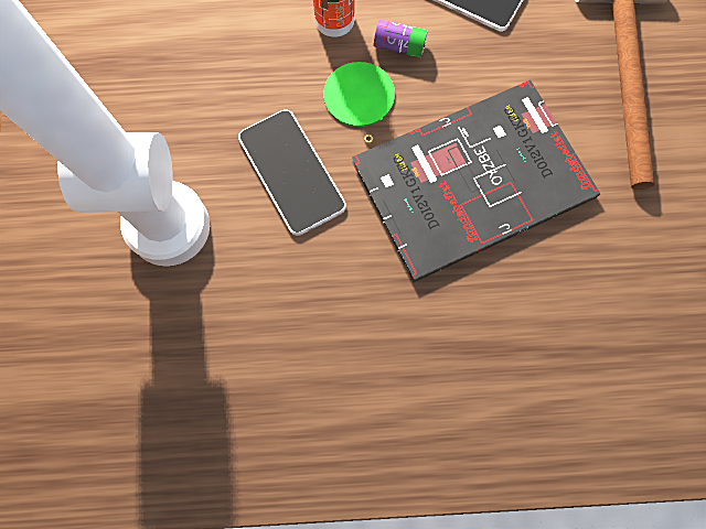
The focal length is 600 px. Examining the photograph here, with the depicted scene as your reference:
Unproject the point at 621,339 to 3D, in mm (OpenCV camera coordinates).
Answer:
(296, 83, 666)

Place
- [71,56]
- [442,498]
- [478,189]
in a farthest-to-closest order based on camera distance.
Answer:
[71,56] > [478,189] > [442,498]

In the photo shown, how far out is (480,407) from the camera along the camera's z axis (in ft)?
2.125

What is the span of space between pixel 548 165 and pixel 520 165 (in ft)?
0.110

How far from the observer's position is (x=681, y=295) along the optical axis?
67.8 cm

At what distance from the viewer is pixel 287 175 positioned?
0.709m

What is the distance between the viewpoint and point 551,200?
69.4 centimetres

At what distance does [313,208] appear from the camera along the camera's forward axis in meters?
0.698

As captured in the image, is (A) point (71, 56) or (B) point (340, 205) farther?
(A) point (71, 56)

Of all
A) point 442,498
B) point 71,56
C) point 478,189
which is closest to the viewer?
point 442,498

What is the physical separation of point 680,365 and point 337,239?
0.402 metres

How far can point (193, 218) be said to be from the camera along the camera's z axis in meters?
0.667

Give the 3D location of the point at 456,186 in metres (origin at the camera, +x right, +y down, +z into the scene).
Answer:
(0.119, -0.090, 0.699)

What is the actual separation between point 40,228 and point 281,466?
1.283 feet

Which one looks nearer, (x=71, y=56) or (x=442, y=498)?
(x=442, y=498)

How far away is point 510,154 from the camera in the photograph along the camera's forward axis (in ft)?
2.326

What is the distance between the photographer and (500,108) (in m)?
0.725

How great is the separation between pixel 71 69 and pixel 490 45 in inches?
20.91

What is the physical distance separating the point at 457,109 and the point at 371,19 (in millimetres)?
166

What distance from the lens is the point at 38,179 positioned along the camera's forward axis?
0.718 metres

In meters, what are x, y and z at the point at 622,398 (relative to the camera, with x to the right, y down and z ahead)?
(0.290, 0.144, 0.649)

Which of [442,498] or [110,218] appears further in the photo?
[110,218]

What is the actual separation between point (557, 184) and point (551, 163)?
0.027 metres
